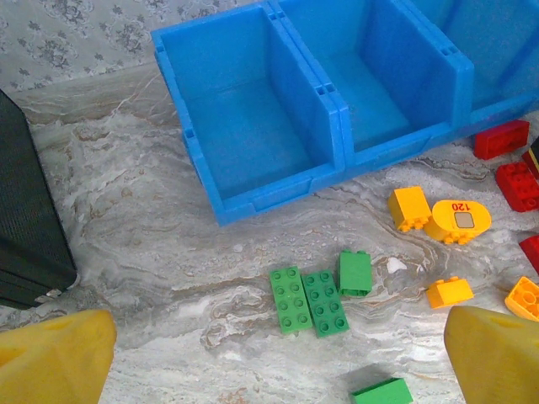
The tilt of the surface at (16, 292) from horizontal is 90°.
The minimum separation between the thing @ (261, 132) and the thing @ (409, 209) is 61 millimetres.
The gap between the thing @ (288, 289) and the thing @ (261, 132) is 64 millimetres.
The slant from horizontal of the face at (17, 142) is 87°.
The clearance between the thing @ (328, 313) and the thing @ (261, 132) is 82 millimetres.
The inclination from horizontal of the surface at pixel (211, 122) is 1°.
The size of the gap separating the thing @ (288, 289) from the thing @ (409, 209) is 126 millimetres.
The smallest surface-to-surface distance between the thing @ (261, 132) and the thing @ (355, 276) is 75 millimetres.
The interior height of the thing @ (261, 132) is 109 millimetres.
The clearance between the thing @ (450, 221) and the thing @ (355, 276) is 82 millimetres.
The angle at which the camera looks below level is 63°.
